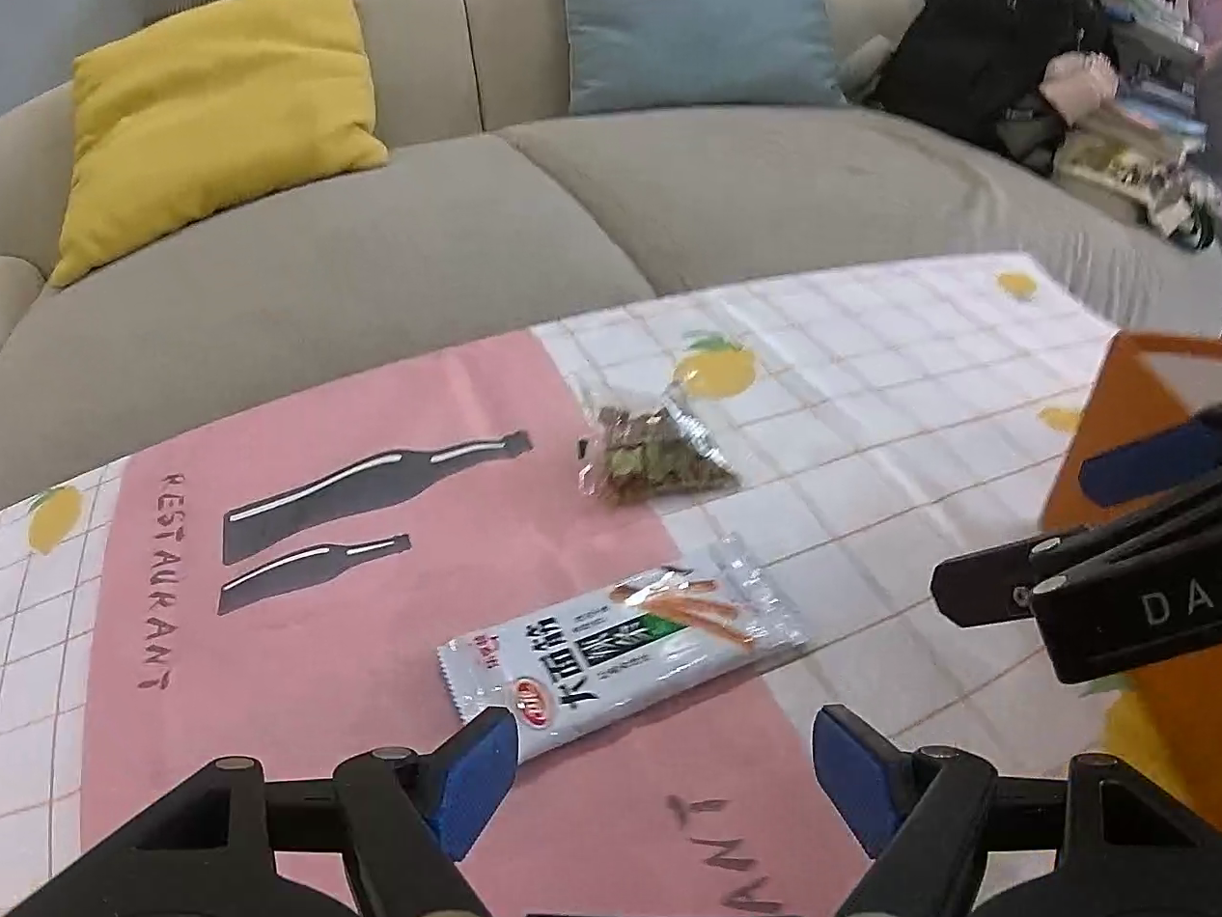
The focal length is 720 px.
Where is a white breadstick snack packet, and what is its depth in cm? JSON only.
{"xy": [577, 664], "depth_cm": 27.0}
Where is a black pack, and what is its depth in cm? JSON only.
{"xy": [980, 45], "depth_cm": 84.9}
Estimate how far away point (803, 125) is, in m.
0.851
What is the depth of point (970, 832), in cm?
7.6
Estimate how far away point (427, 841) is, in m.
0.076
